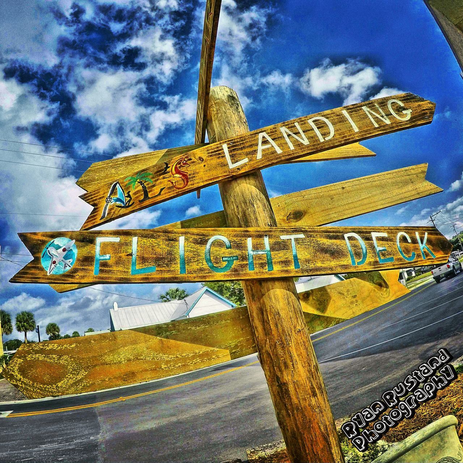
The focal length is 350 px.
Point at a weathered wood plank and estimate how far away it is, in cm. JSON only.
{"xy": [228, 253], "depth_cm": 96.5}
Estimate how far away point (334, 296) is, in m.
1.176
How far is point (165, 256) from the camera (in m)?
0.943
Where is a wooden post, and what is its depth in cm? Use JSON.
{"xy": [276, 311], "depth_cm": 97.8}
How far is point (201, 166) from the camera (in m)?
1.129
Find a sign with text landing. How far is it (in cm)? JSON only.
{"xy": [250, 154], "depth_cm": 112.9}
